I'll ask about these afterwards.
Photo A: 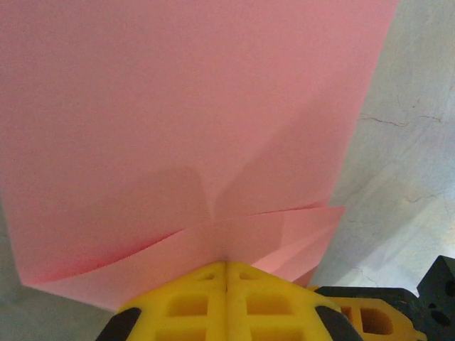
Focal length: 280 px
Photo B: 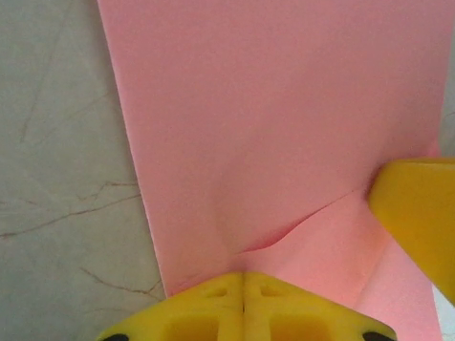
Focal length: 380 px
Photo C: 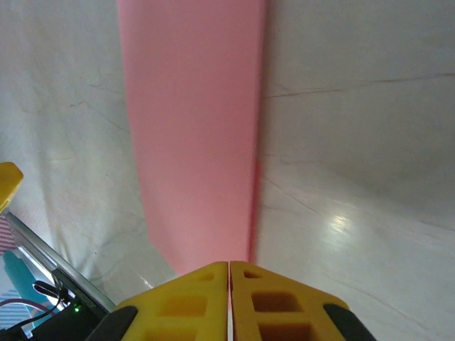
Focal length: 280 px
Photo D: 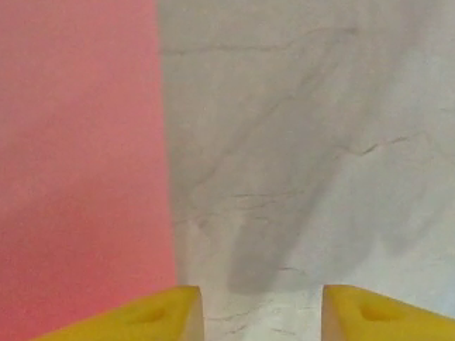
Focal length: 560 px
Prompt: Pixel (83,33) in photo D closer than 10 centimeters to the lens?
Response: No.

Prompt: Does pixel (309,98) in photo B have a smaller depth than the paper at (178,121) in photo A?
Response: No.

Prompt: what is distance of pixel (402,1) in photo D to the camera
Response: 21.5 centimeters.

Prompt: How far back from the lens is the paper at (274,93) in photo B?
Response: 7.8 centimeters.

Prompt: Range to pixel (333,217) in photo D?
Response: 22.6 centimeters.

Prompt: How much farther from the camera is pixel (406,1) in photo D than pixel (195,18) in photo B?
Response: 15.4 centimeters.

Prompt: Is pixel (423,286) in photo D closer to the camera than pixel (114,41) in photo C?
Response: No.

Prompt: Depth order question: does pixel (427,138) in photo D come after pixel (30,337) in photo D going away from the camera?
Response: Yes.

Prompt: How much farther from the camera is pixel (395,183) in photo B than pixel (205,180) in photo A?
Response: 2.7 centimeters.

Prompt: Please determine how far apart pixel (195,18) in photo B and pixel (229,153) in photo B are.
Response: 2.7 centimeters.

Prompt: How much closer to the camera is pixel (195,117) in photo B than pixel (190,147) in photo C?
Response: 8.2 centimeters.

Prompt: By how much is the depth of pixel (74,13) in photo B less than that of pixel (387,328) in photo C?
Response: 6.2 centimeters.

